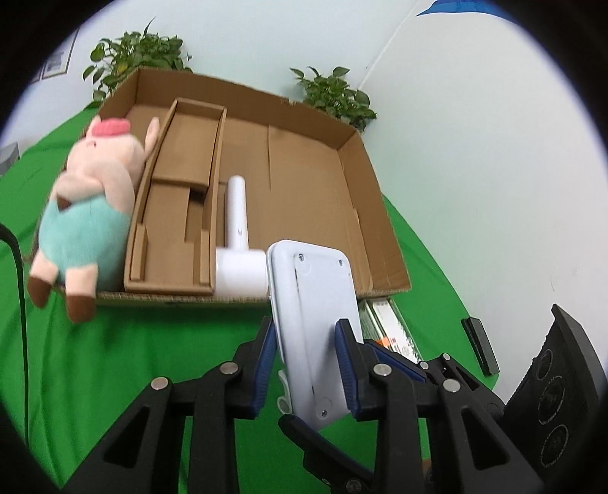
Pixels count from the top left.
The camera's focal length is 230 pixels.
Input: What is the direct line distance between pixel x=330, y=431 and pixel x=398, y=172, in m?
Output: 0.861 m
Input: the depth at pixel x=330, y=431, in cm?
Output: 20.1 cm
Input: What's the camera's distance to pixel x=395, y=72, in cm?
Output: 76.5 cm
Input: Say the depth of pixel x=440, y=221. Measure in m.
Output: 0.641 m
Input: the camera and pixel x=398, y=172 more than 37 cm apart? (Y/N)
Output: Y
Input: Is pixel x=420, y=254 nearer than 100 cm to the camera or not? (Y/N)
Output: Y
